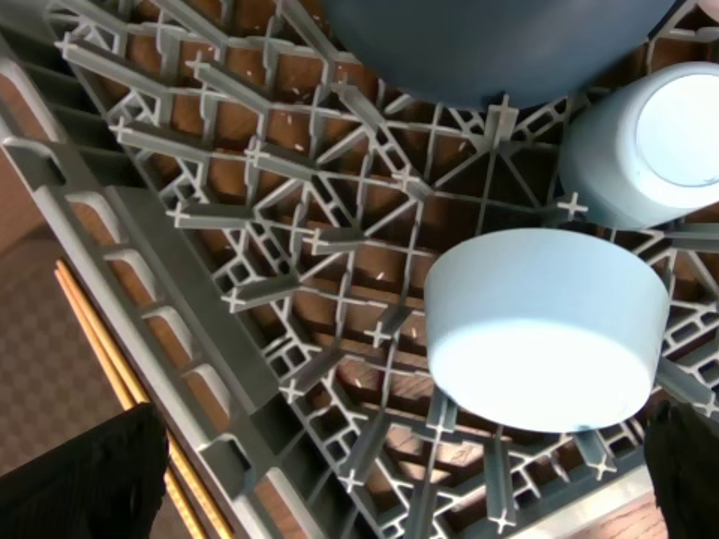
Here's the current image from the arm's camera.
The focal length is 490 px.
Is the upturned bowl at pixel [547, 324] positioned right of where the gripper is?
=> Yes.
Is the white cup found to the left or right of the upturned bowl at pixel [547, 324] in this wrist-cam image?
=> Right.
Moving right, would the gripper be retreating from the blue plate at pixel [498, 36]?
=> No.
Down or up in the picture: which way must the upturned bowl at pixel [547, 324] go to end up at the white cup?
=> Up.
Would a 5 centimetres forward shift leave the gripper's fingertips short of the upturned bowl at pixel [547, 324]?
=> Yes.
